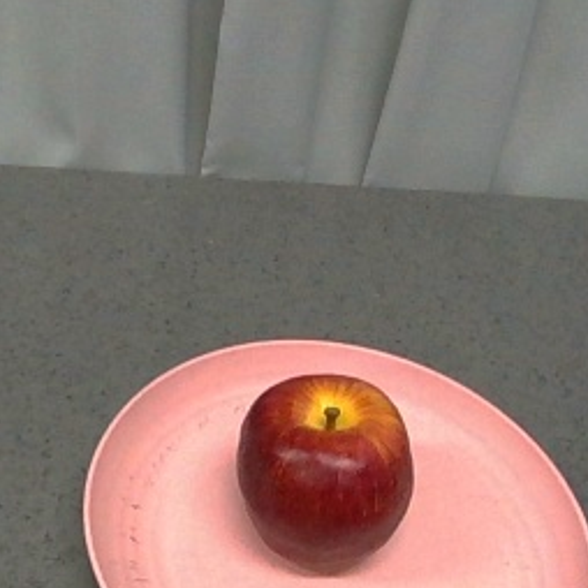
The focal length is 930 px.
For the apple, the width is 7.3 cm.
From where the picture was taken, the apple is about 38.6 cm away.
